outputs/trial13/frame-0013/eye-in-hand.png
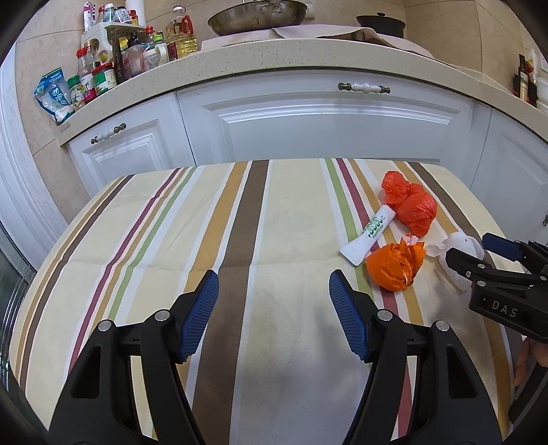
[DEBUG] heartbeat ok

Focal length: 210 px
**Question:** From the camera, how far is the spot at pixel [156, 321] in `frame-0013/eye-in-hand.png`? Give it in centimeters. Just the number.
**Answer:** 7

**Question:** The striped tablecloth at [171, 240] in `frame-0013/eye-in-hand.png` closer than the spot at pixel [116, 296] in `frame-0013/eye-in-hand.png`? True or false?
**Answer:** false

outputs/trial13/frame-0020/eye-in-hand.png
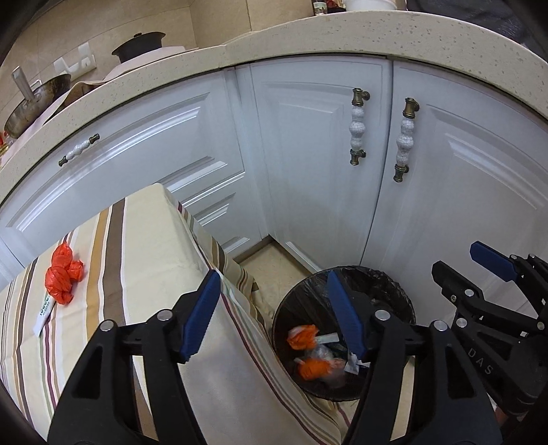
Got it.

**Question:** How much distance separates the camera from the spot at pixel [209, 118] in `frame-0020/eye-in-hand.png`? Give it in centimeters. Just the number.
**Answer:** 47

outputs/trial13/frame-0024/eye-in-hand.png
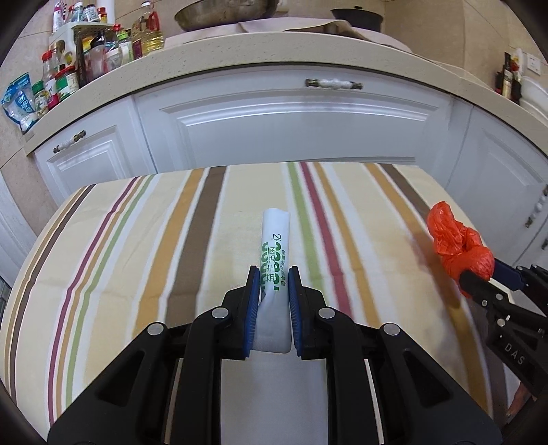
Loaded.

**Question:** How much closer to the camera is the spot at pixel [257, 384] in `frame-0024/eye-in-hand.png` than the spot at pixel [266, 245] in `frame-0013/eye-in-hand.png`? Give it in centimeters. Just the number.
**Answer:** 10

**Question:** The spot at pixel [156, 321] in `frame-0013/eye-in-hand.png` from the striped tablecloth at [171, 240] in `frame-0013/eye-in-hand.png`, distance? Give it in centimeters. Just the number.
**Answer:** 18

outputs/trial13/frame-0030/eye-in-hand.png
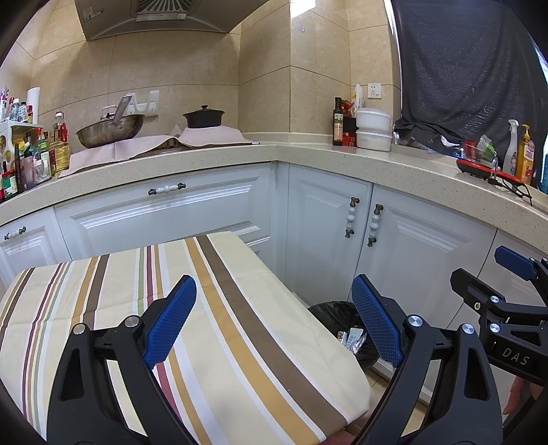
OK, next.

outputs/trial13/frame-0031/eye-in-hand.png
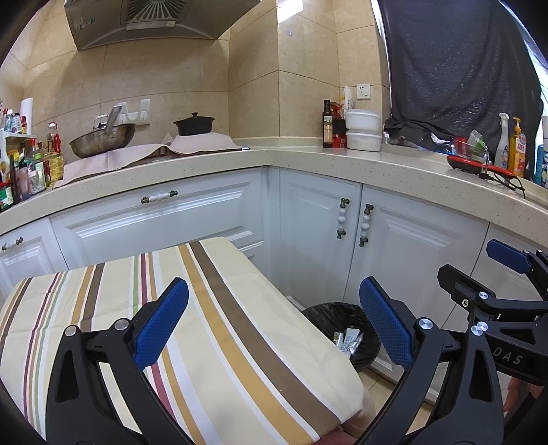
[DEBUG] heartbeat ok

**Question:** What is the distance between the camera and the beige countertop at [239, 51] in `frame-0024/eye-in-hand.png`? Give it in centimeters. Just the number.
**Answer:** 26

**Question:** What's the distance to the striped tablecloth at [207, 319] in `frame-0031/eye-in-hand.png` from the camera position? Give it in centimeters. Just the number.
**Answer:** 30

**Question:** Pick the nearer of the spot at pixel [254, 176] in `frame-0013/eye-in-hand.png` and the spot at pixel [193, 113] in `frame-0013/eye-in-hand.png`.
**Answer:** spot at pixel [254, 176] in `frame-0013/eye-in-hand.png`

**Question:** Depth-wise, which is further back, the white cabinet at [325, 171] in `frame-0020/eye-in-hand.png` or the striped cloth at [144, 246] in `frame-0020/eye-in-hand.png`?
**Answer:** white cabinet

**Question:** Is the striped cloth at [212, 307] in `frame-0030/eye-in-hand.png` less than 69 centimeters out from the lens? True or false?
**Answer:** true

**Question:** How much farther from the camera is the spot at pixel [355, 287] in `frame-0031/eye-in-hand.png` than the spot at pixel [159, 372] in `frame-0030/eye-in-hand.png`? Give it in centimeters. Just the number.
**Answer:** 41

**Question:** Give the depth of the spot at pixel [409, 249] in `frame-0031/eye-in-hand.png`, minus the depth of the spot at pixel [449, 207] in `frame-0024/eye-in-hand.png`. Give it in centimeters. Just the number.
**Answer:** 28

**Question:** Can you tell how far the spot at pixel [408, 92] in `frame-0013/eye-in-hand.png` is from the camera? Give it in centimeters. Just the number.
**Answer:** 35

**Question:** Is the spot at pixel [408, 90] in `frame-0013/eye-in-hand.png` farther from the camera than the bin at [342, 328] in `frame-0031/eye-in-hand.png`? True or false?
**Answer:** false

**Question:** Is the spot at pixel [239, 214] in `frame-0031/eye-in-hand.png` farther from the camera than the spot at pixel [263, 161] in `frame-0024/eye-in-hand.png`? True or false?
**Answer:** true

